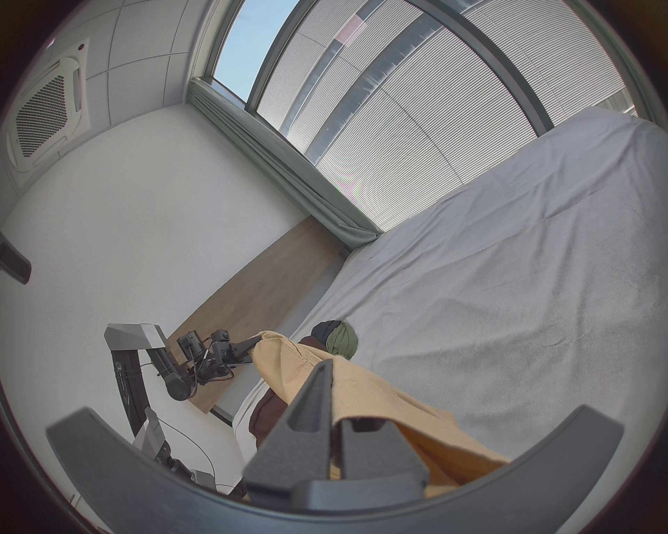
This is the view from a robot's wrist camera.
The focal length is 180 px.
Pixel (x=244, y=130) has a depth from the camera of 46.8 inches.
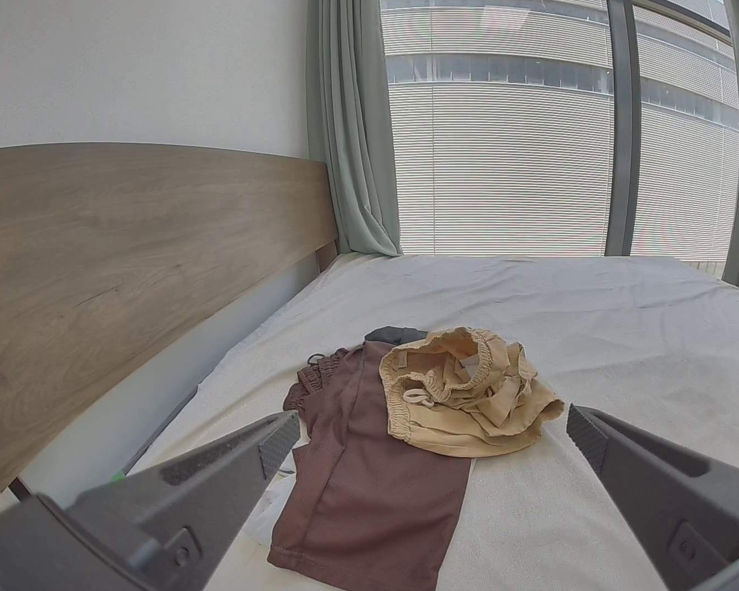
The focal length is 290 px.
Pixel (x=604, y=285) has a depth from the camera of 33.9 inches.
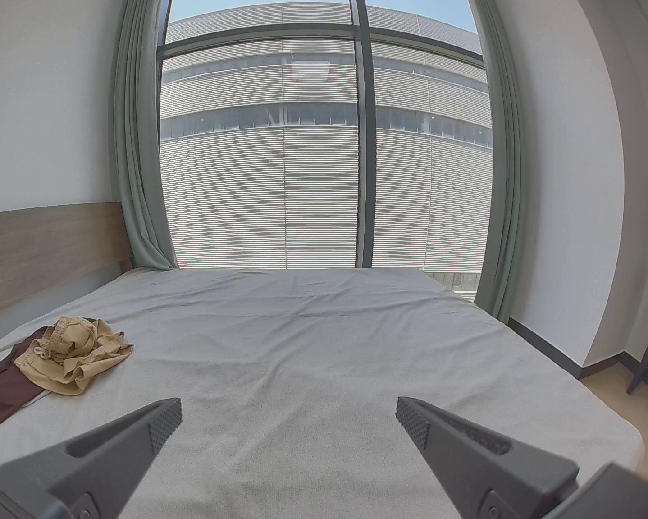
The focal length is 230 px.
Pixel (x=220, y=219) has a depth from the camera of 56.2 inches.
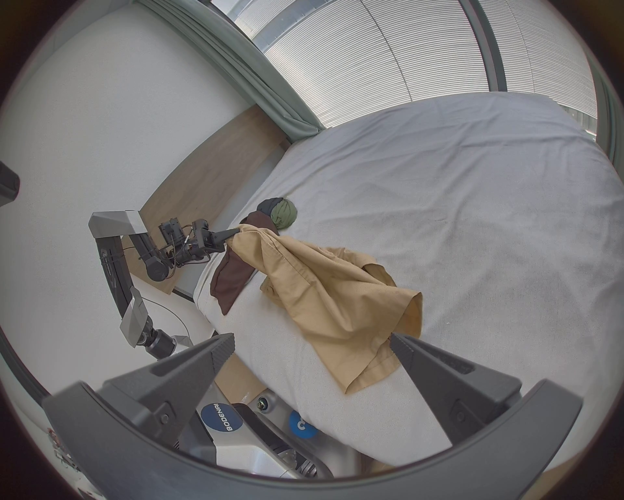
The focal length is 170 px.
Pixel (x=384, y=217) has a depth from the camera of 15.4 inches.
